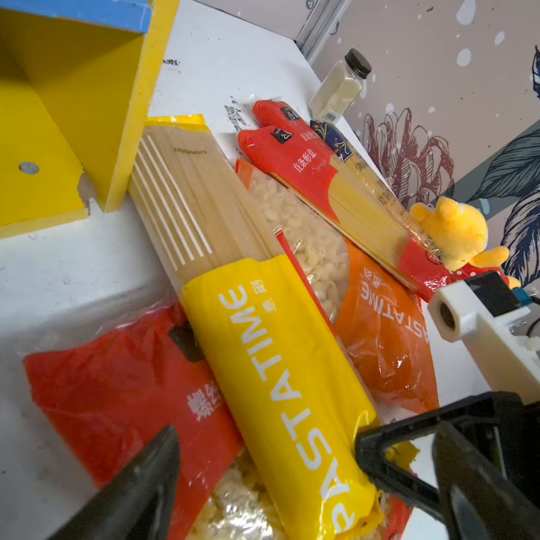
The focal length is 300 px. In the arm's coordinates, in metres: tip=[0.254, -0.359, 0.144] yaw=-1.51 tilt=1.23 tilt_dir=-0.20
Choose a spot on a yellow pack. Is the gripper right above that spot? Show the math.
Yellow pack: pixel (290, 385)
Spot straight below the gripper: (204, 466)
Gap right in the image ≈ 0.030 m
Gap up in the image ≈ 0.035 m
Image right, in the arm's axes = (cos(yaw), sin(yaw)) = (cos(-1.51), sin(-1.51)) = (0.061, -0.998)
Image up, in the arm's axes = (-sin(yaw), cos(yaw)) = (0.998, 0.061)
Move = gap right · image right + gap up · image up = 0.030 · (0.061, -0.998) + 0.035 · (0.998, 0.061) = (0.037, -0.028) m
New position = tip + move = (0.254, -0.359) + (0.037, -0.028) = (0.291, -0.387) m
Distance to move = √(0.037² + (-0.028)²) = 0.046 m
Lined up (within 0.02 m)? 0.046 ≥ 0.02, so no
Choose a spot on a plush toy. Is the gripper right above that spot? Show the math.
Plush toy: pixel (455, 223)
Spot straight below the gripper: (204, 466)
Gap right in the image ≈ 0.307 m
Gap up in the image ≈ 0.308 m
Image right, in the arm's axes = (cos(yaw), sin(yaw)) = (cos(-1.51), sin(-1.51)) = (0.061, -0.998)
Image up, in the arm's axes = (-sin(yaw), cos(yaw)) = (0.998, 0.061)
Move = gap right · image right + gap up · image up = 0.307 · (0.061, -0.998) + 0.308 · (0.998, 0.061) = (0.326, -0.288) m
New position = tip + move = (0.254, -0.359) + (0.326, -0.288) = (0.580, -0.647) m
Distance to move = √(0.326² + (-0.288)²) = 0.435 m
Lined up (within 0.02 m)? 0.435 ≥ 0.02, so no
